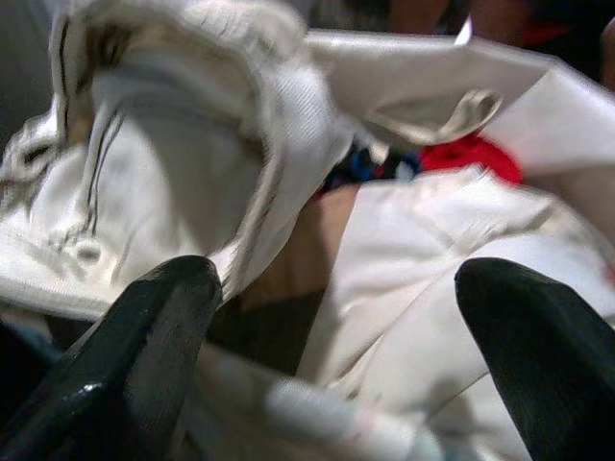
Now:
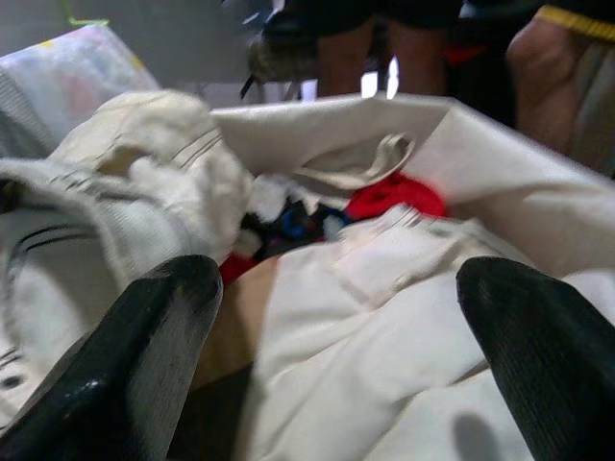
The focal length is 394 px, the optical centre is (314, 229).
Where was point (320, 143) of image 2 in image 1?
[398, 89]
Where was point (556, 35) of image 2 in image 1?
out of view
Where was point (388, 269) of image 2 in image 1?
[478, 218]
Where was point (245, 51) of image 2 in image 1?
out of view
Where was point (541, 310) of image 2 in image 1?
on the gripper
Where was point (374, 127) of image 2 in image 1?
[459, 80]
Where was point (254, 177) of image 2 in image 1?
hidden
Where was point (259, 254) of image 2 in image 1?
[324, 192]
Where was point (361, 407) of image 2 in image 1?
[456, 344]
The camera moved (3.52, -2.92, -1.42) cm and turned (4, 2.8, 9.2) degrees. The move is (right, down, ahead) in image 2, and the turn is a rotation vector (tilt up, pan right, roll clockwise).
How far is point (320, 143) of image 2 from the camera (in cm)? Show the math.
Same point in image 1: (398, 89)
Lens distortion: small
Corrected for the turn = (398, 89) rotated by (-4, -2.8, -9.2) degrees = (356, 110)
Parallax in x = 356 − 320 = 36 px
Pixels from centre = 356 − 314 = 42 px
Depth = (focal length × move right − pixels from centre × move ahead) / parallax = (394 × 3.52 − 42 × (-1.42)) / 36 = (1386.88 − (-59.64)) / 36 = 1446.52 / 36 = 40.2 cm
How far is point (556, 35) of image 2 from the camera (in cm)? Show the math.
Same point in image 1: out of view, so can't triangulate
Depth by eye ≈ 66.1 cm
